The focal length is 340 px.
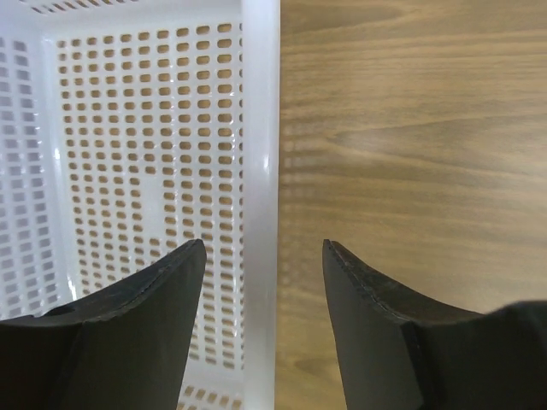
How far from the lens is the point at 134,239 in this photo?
279 millimetres

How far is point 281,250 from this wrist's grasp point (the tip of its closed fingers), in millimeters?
91

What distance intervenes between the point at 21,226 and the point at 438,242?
1.036 ft

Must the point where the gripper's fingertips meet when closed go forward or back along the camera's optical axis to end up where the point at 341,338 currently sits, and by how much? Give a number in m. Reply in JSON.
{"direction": "back", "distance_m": 0.039}

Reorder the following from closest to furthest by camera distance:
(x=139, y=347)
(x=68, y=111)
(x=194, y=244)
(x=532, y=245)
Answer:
1. (x=139, y=347)
2. (x=194, y=244)
3. (x=532, y=245)
4. (x=68, y=111)

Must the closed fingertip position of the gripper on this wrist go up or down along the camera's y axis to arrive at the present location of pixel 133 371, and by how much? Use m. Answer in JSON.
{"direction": "down", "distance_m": 0.021}

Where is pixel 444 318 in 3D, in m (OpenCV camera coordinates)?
(0.033, 0.021, 0.064)

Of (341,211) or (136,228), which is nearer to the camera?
(341,211)

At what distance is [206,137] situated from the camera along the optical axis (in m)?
0.24

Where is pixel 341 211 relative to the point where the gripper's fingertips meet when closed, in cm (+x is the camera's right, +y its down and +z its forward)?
(4.9, -1.5, 7.1)

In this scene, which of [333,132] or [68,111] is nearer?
[333,132]

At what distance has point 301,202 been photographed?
22.8 centimetres

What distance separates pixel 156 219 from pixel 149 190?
0.03 meters

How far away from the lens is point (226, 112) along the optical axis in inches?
9.09

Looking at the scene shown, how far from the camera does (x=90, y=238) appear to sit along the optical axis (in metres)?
0.29

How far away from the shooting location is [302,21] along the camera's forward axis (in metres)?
0.20

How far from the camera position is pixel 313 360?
0.25 m

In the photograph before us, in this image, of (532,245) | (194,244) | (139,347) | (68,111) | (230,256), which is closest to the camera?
(139,347)

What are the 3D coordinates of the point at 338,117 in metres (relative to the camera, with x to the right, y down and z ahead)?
(0.039, -0.058, 0.209)

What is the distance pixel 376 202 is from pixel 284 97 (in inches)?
3.55

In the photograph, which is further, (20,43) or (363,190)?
(20,43)

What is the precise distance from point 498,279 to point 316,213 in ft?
0.38

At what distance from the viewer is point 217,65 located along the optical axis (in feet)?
0.74

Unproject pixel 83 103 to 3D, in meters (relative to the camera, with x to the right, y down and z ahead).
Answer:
(-0.158, -0.087, 0.272)

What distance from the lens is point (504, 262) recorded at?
7.66 inches

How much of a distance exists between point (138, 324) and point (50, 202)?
0.871ft

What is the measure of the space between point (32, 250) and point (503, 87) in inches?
14.12
